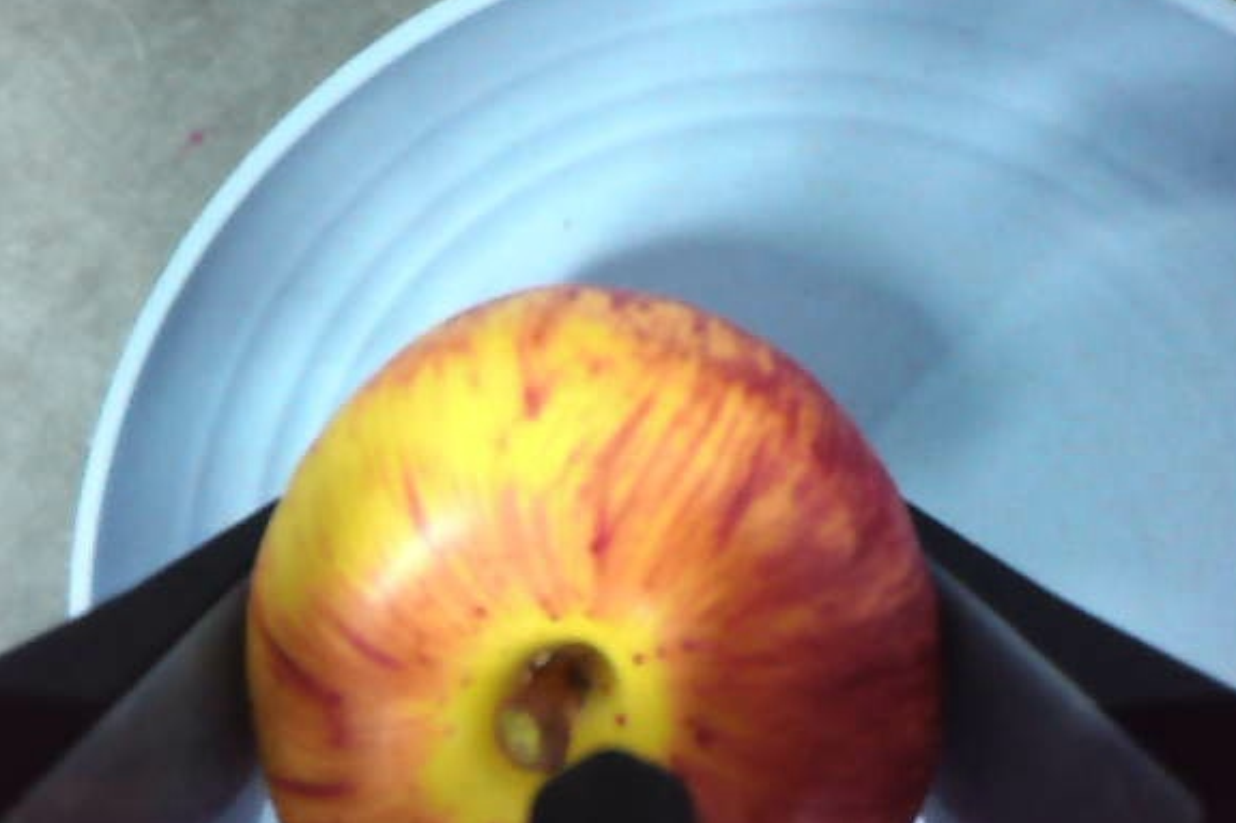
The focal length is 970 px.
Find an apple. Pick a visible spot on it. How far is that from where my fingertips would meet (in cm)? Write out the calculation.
Where the fingertips would meet: at (596, 501), depth ≈ 13.4 cm
Apple: at (592, 527), depth ≈ 7.8 cm
Ahead = object depth - fingertip depth = 7.8 - 13.4 = -5.6 cm
Right of the fingertips ≈ 0.0 cm
Down from the fingertips ≈ -0.9 cm
Total distance = √(ahead² + right² + down²) = √((-5.6)² + 0.0² + (-0.9)²) = 5.7 cm
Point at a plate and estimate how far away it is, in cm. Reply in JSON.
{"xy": [946, 147], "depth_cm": 13.6}
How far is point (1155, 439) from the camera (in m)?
0.136
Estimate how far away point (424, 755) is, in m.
0.077
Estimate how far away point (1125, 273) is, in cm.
13.5
